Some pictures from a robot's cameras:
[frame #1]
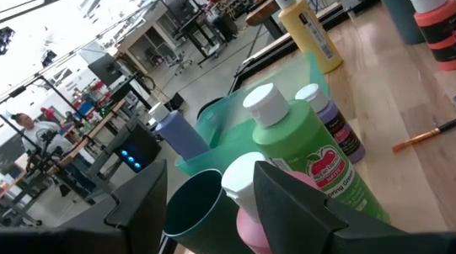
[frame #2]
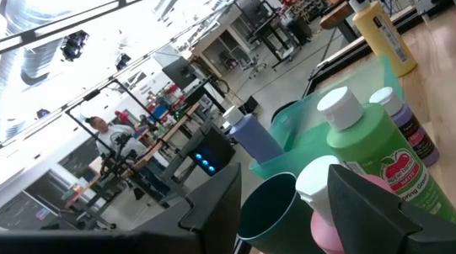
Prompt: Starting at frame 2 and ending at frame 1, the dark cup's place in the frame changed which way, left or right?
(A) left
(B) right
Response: A

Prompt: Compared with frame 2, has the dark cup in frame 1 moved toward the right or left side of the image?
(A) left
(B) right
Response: A

